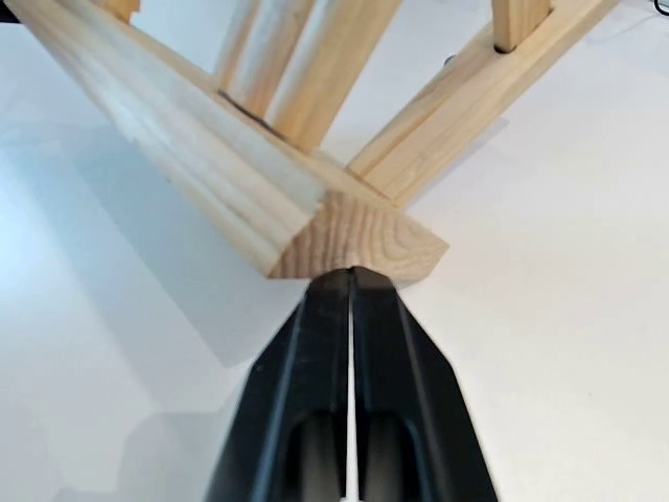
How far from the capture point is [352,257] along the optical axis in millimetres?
100

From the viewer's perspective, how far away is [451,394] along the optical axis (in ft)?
0.200

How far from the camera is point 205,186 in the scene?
0.278ft

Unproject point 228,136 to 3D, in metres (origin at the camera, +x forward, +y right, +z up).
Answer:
(0.082, -0.029, 0.034)

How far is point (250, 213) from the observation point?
0.256 ft

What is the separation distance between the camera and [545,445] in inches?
5.27

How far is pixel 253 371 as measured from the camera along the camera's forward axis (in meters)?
0.064

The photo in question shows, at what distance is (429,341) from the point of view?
0.068 m

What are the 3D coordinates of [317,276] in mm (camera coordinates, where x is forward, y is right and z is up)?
(82, -6, -2)

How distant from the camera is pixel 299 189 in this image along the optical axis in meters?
0.074

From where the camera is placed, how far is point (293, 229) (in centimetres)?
7.4
